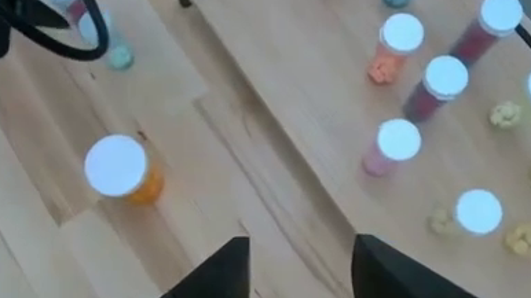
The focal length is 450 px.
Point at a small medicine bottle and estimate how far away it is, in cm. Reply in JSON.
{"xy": [124, 175], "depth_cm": 31.8}
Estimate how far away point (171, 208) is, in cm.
37.9
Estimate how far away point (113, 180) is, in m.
0.317
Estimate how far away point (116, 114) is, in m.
0.397
